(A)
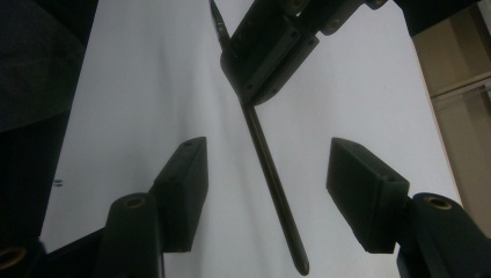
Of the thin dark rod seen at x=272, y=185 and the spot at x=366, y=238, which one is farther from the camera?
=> thin dark rod seen at x=272, y=185
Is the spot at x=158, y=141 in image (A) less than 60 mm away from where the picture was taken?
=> nope
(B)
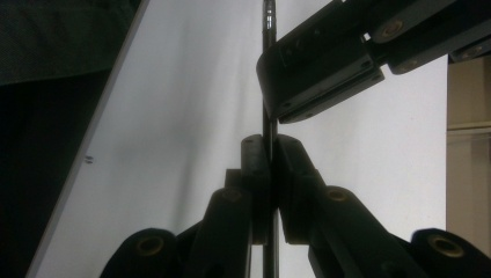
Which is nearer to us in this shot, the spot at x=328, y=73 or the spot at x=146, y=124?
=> spot at x=328, y=73
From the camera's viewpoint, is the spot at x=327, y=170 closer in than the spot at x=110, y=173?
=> nope
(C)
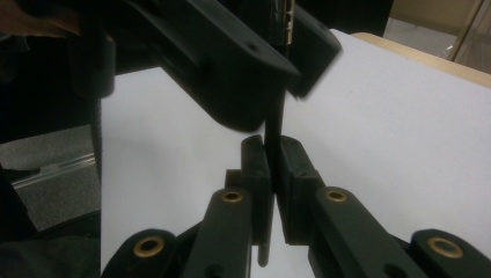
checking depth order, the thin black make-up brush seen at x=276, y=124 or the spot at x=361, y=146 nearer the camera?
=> thin black make-up brush seen at x=276, y=124
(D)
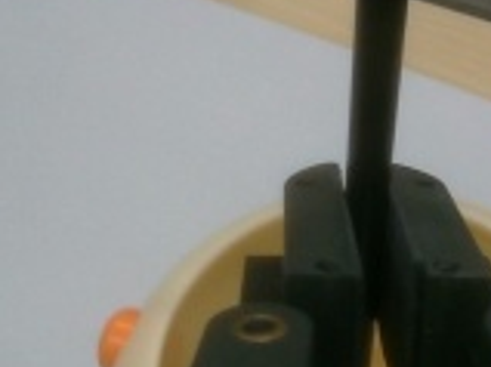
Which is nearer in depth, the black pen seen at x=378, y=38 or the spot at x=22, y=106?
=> black pen seen at x=378, y=38
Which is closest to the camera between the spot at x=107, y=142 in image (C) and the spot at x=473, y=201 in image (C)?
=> spot at x=473, y=201 in image (C)
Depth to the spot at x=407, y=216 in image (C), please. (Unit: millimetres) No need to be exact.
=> 204
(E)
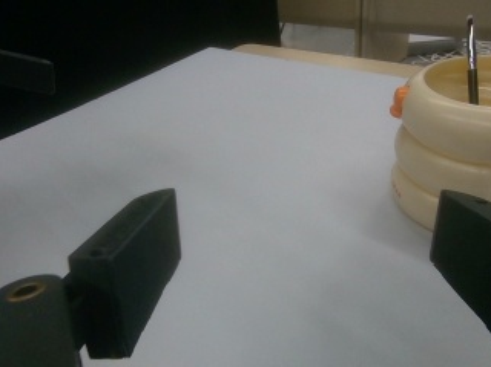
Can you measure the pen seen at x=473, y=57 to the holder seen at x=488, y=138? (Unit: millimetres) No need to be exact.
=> 89
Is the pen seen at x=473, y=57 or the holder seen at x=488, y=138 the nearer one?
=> holder
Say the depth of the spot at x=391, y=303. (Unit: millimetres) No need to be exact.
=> 197
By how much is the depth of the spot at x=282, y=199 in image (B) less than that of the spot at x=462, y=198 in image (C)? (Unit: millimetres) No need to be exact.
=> 127
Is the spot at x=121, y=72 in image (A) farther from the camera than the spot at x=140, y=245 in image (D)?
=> nope
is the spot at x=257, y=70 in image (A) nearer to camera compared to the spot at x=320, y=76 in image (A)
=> yep
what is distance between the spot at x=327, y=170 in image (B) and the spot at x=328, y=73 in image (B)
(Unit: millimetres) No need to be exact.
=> 137
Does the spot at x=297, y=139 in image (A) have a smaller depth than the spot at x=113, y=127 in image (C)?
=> yep
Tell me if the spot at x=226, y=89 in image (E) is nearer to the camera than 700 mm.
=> yep
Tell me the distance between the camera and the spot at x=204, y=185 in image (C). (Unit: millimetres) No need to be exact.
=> 241
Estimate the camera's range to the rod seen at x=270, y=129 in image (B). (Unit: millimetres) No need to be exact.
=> 104
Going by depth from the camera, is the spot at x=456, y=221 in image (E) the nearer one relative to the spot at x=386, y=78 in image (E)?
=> yep
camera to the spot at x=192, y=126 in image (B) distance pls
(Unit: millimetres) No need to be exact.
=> 128
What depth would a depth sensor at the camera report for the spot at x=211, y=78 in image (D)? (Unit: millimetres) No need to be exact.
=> 357
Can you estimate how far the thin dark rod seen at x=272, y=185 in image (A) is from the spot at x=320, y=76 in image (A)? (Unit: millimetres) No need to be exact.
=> 170
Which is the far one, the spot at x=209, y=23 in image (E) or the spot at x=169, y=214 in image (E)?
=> spot at x=209, y=23 in image (E)
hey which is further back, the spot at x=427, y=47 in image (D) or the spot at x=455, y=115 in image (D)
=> spot at x=427, y=47 in image (D)
